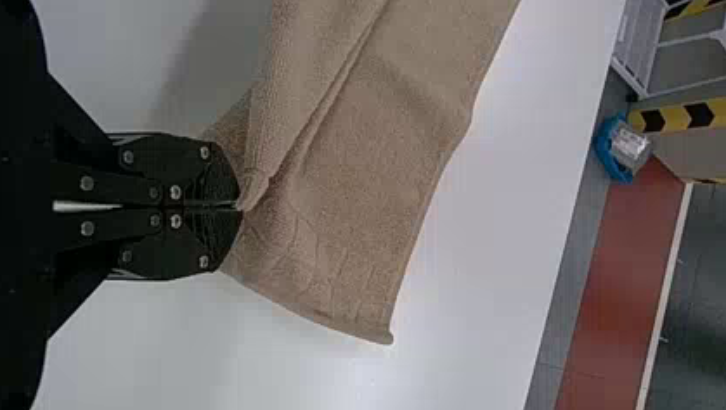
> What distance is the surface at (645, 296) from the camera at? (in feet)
7.3
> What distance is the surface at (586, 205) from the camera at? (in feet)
6.1
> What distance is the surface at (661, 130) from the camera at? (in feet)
6.3
